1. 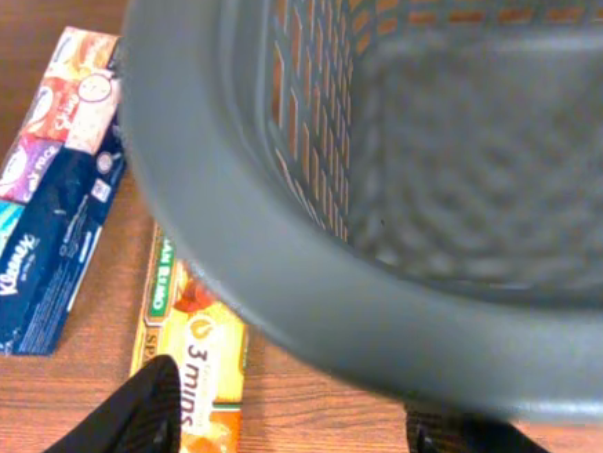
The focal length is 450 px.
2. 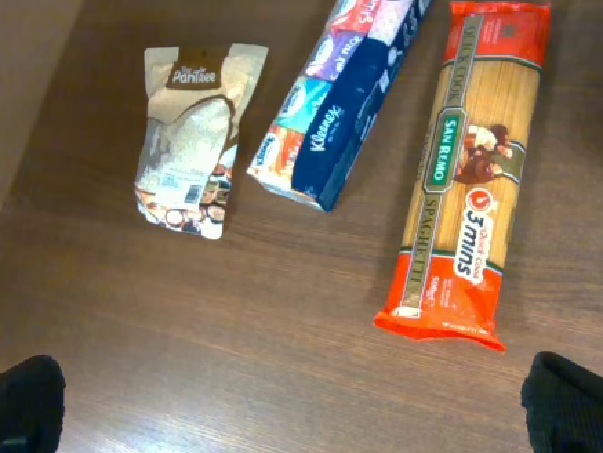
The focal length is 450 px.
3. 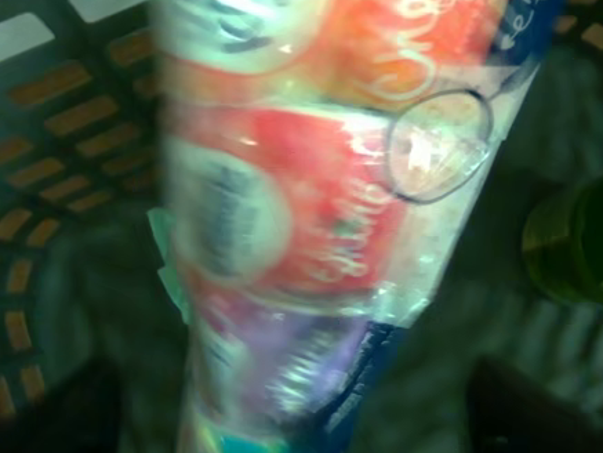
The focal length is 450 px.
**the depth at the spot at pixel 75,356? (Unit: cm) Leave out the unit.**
24.7

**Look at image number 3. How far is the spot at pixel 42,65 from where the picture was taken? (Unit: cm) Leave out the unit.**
14.0

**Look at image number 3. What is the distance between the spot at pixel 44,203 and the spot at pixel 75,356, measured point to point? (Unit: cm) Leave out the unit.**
8.8

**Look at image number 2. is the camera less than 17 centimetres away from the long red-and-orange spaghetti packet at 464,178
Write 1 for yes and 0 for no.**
0

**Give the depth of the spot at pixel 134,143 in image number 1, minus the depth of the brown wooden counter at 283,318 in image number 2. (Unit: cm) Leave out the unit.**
-33.6

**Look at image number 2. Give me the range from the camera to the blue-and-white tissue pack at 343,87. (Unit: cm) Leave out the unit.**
39.3

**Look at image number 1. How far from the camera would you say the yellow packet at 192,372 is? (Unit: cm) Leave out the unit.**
30.1

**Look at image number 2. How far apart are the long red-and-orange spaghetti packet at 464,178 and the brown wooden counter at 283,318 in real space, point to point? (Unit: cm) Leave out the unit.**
20.0

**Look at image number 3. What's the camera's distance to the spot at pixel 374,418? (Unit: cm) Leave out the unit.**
24.5

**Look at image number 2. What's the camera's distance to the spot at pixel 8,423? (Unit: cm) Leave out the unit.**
7.5

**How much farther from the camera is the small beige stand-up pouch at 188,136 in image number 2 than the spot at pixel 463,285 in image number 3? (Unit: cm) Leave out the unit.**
22.4

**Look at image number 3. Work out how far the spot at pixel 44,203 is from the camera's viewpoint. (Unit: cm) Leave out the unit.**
21.5

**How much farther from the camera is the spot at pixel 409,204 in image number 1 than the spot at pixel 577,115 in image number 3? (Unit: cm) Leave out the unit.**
6.7

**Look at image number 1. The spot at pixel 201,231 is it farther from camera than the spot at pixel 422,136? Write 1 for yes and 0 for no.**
0

